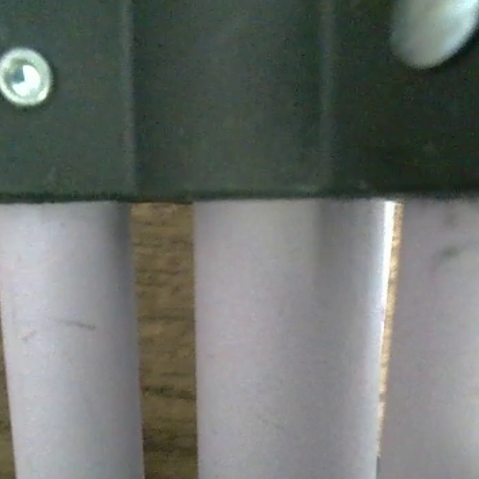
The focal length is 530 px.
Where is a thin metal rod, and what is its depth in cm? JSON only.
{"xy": [63, 254], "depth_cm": 5.5}
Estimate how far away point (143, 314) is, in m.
0.099
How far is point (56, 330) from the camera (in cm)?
5.7
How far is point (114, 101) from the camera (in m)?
0.048
